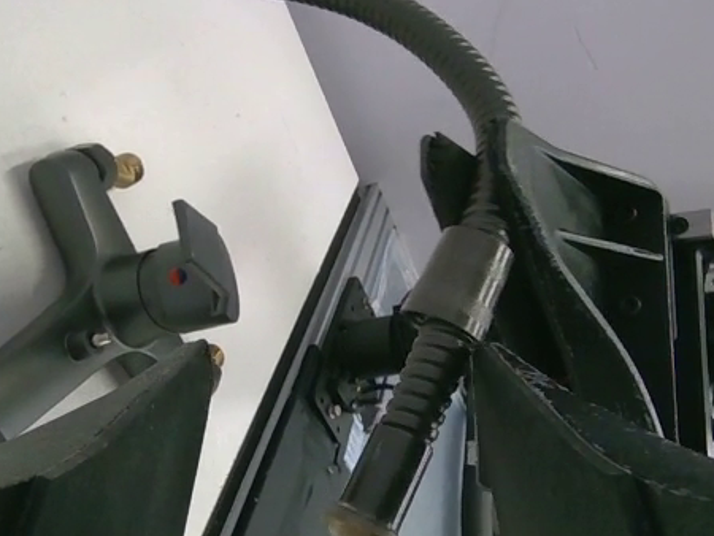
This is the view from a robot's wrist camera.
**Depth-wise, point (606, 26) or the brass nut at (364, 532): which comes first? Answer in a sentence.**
Measured from the camera, the closer of point (606, 26) and the brass nut at (364, 532) is the brass nut at (364, 532).

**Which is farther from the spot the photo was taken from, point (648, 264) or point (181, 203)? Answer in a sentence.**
Looking at point (648, 264) and point (181, 203), the one further back is point (181, 203).

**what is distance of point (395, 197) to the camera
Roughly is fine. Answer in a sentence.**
The estimated depth of point (395, 197) from the camera is 90 centimetres.

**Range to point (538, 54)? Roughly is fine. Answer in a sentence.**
Point (538, 54) lies at roughly 75 centimetres from the camera.

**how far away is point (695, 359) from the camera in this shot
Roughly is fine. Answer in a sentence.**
Measured from the camera, point (695, 359) is 20 centimetres away.

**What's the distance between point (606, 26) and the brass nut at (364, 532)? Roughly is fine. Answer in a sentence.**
The brass nut at (364, 532) lies at a distance from point (606, 26) of about 75 centimetres.

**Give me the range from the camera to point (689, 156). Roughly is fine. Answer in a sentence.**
Along the camera's viewing axis, point (689, 156) is 79 centimetres out.

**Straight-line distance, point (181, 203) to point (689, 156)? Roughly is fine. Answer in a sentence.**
The distance separating point (181, 203) and point (689, 156) is roughly 75 centimetres.

